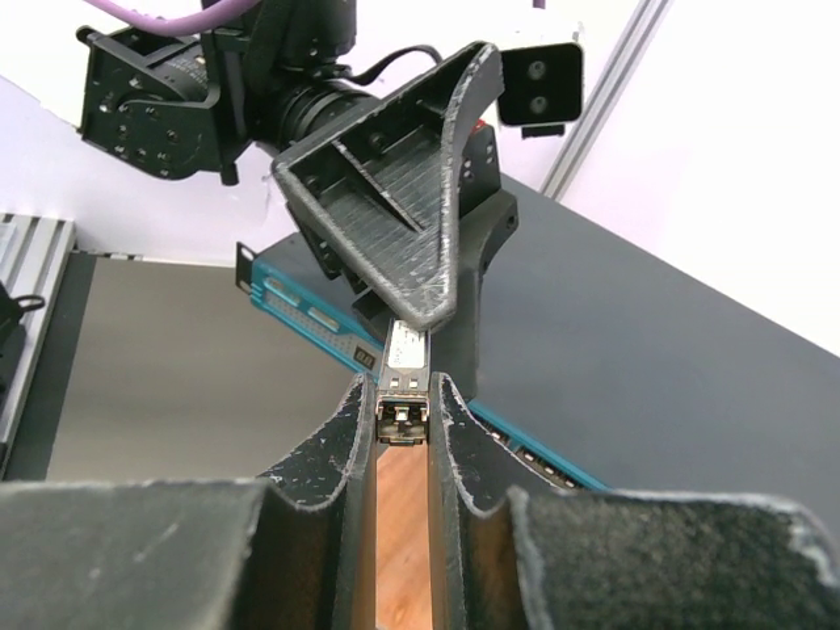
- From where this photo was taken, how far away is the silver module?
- Around 14.1 centimetres
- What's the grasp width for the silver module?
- Around 1.3 centimetres
